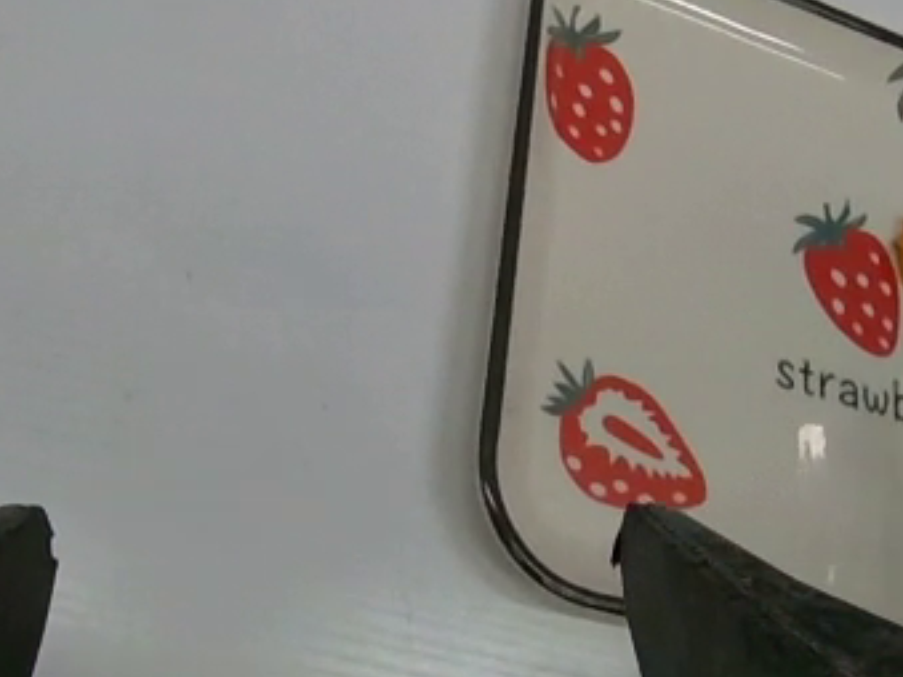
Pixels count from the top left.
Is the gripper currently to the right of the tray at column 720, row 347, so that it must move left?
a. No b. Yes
a.
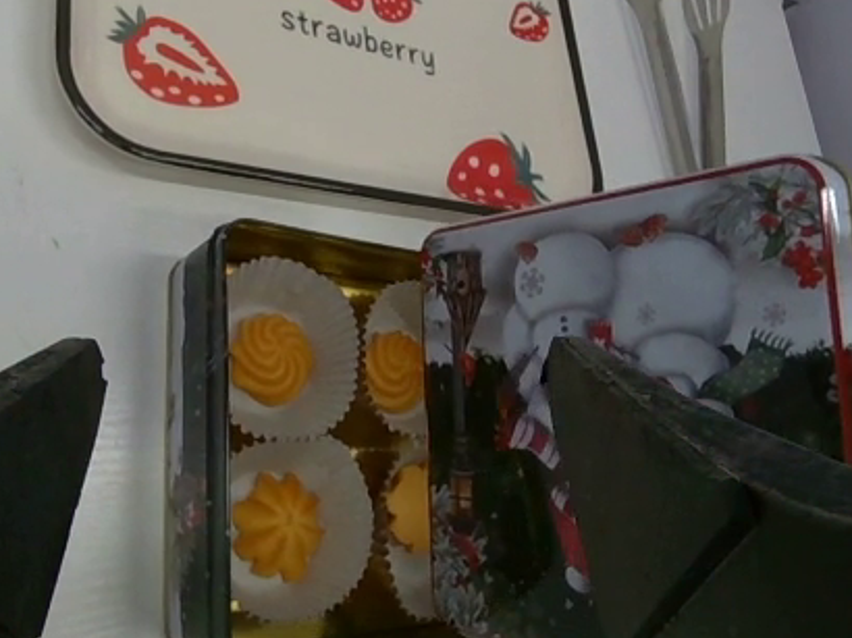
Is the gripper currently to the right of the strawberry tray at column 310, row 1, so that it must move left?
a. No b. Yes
b.
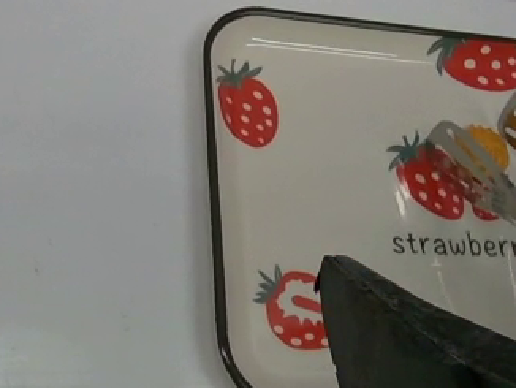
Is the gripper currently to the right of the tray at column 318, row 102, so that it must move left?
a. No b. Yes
a.
